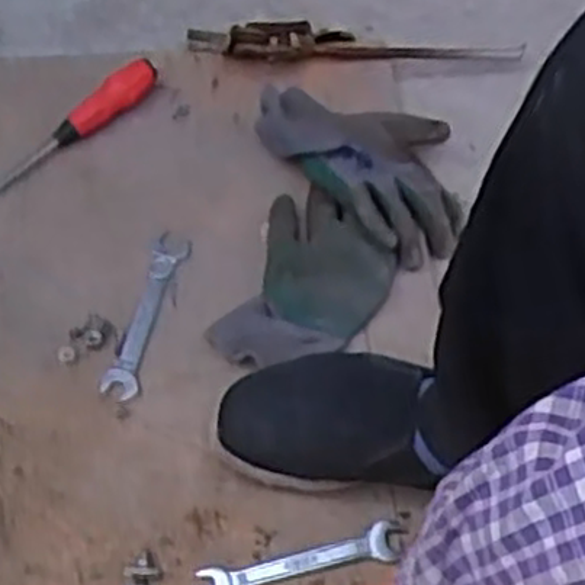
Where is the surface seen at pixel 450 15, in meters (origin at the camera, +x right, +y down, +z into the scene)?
(0.160, -0.282, 1.067)

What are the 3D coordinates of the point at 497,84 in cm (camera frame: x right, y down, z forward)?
(19.9, -20.1, 101.9)

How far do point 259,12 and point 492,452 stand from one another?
2.428 feet

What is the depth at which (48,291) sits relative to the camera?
2.728 ft

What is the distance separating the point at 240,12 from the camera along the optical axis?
1048 mm

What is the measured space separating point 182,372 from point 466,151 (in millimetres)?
349

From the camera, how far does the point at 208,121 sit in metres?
0.934

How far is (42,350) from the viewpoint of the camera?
798mm

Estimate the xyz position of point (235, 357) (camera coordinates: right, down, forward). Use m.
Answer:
(-0.044, 0.050, 0.782)

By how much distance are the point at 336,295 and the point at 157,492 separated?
210 millimetres

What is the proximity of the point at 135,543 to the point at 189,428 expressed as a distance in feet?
0.317

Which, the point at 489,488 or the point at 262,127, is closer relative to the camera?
the point at 489,488

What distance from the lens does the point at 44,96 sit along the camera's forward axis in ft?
3.087

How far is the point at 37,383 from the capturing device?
30.79 inches

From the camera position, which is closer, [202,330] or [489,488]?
[489,488]

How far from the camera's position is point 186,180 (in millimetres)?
879

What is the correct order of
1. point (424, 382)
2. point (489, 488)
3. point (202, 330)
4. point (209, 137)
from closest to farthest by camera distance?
point (489, 488) → point (424, 382) → point (202, 330) → point (209, 137)

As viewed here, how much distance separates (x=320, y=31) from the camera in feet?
3.303

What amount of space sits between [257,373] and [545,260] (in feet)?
1.192

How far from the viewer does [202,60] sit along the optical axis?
966 mm

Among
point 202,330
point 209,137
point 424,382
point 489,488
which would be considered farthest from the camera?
point 209,137

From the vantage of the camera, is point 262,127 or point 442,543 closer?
point 442,543

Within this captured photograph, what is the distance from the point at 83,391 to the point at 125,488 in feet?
0.303
